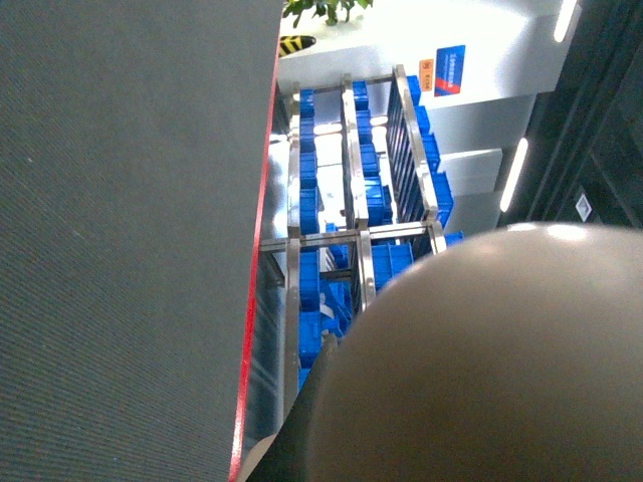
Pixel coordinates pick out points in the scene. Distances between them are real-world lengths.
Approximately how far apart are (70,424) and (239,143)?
1.369ft

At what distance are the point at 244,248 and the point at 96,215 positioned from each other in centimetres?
28.1

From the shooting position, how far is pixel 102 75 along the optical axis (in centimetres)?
26.2

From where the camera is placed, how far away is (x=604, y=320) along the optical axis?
61 mm

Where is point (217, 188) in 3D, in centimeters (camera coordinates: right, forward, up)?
(-12.3, 44.8, 6.9)

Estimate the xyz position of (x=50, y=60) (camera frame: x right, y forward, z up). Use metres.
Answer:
(-0.151, 0.218, 0.103)

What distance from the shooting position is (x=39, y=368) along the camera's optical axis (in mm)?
191

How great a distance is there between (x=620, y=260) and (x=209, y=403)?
1.214 ft

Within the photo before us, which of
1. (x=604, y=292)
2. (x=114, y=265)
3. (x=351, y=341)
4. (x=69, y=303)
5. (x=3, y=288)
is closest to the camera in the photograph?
(x=604, y=292)

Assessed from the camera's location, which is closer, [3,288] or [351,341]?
[351,341]

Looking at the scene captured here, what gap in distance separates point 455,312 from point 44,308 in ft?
0.676

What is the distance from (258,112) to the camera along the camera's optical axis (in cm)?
66.7

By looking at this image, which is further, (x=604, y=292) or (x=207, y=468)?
(x=207, y=468)

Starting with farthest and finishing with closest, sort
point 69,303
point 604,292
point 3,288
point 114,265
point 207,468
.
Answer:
point 207,468 > point 114,265 > point 69,303 > point 3,288 > point 604,292

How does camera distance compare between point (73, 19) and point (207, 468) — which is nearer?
point (73, 19)

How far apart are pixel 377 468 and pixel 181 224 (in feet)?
1.049

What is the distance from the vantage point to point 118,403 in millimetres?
242

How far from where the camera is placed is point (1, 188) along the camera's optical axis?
0.180m

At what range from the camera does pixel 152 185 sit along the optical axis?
1.013ft

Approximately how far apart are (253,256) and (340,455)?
1.625 feet

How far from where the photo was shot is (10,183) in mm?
185

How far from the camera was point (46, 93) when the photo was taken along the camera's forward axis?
0.213m

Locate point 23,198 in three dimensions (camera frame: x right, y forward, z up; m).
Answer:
(-0.145, 0.191, 0.025)
